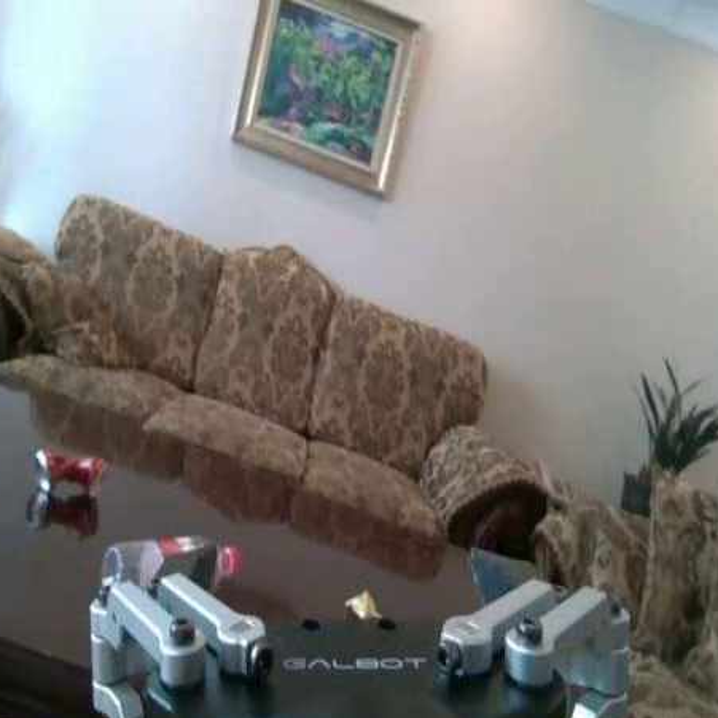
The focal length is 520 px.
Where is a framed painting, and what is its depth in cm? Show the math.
Pixel: (331, 62)
Edge pixels: (248, 74), (405, 105)
Apparent size = √((405 − 248)² + (105 − 74)²) = 160 px
Real size ≈ 78.9 cm
Depth = focal length × real size / apparent size = 520 × 78.9 / 160 = 256.4 cm
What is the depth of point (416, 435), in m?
2.317
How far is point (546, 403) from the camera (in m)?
2.662
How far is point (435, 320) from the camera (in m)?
2.645
